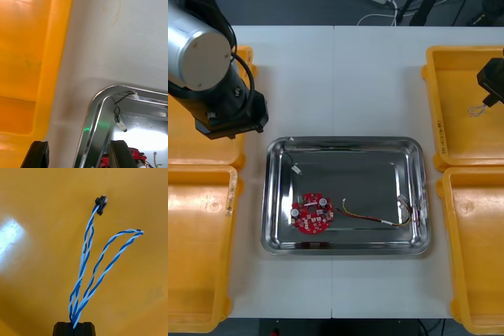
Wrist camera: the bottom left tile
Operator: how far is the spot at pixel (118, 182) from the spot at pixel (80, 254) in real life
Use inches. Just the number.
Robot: 2.7
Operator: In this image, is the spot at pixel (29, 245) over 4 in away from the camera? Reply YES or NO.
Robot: YES
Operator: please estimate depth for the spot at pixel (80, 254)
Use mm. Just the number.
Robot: 158
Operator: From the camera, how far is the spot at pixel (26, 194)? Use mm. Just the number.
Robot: 140
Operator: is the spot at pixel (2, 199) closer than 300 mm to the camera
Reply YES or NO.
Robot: YES
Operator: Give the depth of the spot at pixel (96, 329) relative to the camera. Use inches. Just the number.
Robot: 7.5
